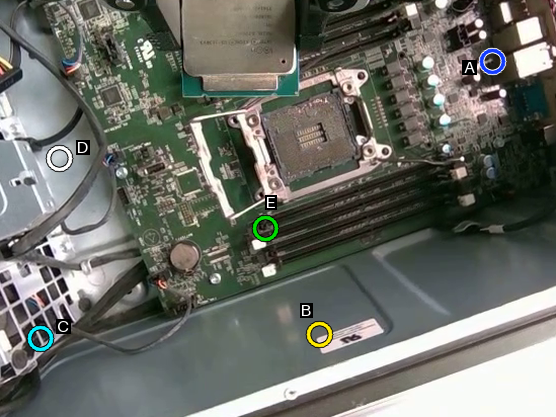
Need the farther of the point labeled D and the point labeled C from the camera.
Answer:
My answer is the point labeled D.
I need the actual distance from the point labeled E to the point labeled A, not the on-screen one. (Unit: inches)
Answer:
Roughly 7.9in.
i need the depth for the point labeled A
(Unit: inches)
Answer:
It's about 11.1in away.
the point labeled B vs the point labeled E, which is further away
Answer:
Probably the point labeled E.
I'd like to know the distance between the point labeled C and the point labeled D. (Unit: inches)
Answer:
Close to 4.9in.
